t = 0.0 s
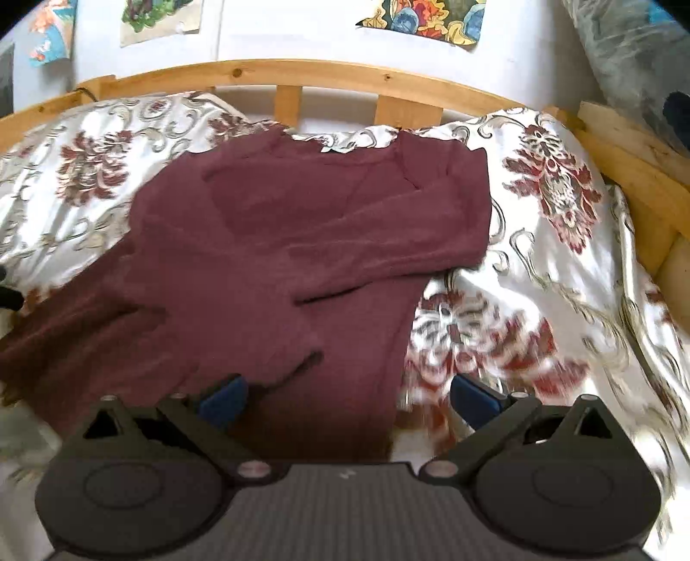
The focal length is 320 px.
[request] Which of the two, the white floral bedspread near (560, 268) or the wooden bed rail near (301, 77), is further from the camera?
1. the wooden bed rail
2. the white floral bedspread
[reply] 1
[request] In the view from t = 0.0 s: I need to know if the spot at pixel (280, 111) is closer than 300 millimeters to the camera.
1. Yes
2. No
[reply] 2
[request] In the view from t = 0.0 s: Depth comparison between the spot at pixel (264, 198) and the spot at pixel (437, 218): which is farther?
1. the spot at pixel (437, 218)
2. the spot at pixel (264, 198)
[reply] 2
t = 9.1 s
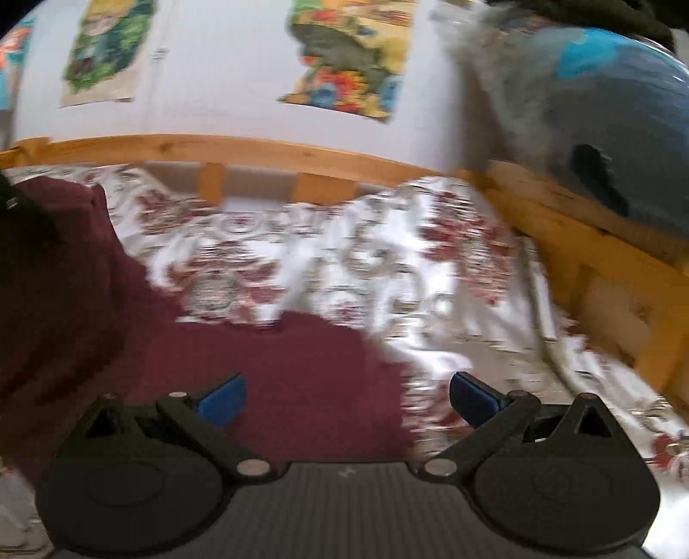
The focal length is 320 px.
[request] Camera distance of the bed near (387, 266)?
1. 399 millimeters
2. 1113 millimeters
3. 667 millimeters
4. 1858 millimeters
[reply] 1
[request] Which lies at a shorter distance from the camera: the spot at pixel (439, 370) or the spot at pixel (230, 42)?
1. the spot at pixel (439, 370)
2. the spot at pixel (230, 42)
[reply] 1
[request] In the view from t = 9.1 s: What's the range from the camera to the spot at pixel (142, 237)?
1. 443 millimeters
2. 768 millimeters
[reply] 1
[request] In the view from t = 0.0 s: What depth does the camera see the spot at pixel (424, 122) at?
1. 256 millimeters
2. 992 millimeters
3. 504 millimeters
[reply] 3
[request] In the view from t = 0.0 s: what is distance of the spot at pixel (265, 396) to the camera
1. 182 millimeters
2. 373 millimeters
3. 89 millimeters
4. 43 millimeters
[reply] 1
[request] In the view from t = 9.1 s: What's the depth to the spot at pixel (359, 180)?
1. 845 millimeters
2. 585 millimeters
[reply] 2
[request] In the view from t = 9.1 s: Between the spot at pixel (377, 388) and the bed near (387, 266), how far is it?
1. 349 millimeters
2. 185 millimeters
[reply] 2
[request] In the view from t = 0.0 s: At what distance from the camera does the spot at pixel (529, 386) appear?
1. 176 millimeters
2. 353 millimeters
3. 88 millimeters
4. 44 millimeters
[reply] 1
